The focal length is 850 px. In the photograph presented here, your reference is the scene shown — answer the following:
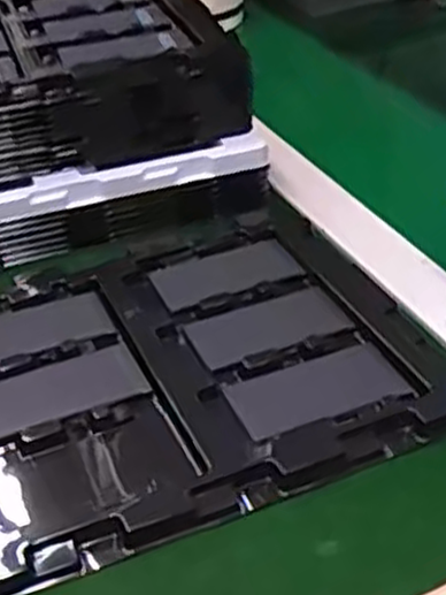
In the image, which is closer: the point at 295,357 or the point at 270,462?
the point at 270,462

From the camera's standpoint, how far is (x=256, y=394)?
0.455 meters

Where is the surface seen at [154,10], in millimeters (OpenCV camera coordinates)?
(-52, -216, 656)

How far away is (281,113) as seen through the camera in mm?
1029

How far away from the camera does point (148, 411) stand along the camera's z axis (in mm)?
439

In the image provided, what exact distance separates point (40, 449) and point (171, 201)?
0.224m

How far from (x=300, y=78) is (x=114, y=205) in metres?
0.499

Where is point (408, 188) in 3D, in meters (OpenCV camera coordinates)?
(0.238, -0.140, 1.114)

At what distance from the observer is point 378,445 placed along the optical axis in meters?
0.411

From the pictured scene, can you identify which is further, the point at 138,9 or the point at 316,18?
the point at 316,18

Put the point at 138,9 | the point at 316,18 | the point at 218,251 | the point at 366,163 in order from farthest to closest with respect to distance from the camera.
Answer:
the point at 366,163
the point at 316,18
the point at 138,9
the point at 218,251

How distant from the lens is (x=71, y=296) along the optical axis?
51.2 centimetres

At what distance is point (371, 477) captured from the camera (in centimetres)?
40.7

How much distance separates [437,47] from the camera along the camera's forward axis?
3.250ft

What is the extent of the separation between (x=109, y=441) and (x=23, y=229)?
0.180 m

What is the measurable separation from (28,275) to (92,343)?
3.90 inches

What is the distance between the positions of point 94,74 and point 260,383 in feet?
0.804

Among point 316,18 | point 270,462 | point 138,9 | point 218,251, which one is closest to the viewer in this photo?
point 270,462

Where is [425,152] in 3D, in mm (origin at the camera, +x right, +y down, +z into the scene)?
(253, -180, 1086)

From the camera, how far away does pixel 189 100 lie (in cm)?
57.1

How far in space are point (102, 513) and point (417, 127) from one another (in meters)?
0.810

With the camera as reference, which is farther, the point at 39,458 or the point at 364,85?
the point at 364,85

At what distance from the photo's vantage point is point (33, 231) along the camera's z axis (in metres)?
0.551
